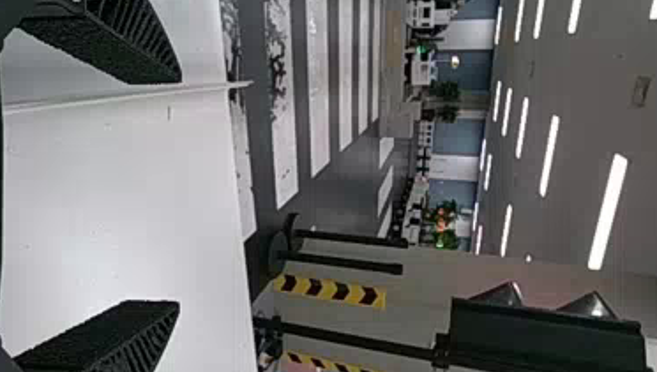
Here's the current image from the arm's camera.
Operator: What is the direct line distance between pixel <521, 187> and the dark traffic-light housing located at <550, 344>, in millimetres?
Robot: roughly 6507 mm
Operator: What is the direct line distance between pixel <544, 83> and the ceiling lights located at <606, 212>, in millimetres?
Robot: roughly 3575 mm
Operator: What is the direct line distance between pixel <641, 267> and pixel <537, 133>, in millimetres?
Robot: roughly 4089 mm
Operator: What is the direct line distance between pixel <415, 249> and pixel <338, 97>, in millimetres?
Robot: roughly 1730 mm
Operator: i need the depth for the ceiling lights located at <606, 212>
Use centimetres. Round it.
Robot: roughly 371 cm
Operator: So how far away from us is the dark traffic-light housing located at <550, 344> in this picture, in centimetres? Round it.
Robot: roughly 155 cm
